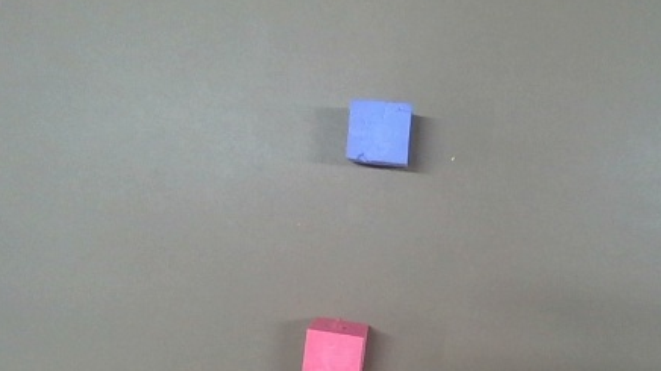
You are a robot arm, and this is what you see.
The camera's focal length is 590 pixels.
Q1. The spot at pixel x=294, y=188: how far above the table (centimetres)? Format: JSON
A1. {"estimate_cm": 0.0}

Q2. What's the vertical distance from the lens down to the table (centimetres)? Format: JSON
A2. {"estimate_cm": 65.3}

